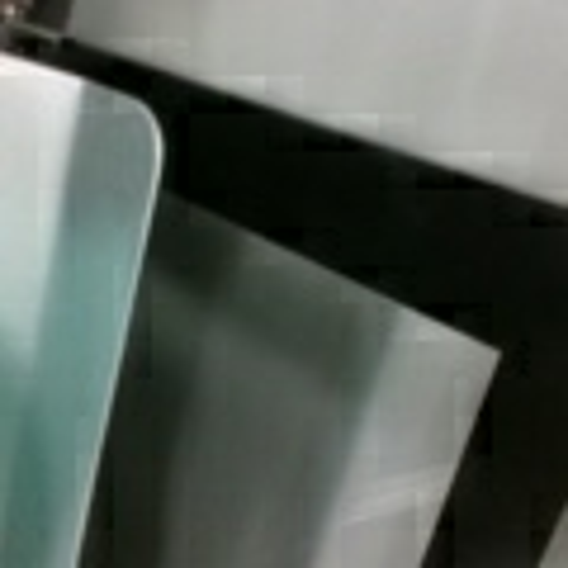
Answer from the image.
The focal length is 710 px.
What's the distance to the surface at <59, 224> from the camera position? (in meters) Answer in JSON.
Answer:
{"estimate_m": 0.127}
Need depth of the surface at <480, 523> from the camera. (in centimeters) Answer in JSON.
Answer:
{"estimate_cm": 11.8}
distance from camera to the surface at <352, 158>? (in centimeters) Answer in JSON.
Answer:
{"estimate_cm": 13.2}
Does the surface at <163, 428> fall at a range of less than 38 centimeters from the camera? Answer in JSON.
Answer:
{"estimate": true}
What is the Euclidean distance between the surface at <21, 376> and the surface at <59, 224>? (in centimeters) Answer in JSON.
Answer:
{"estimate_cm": 3.1}
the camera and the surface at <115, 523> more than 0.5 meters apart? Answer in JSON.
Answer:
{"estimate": false}
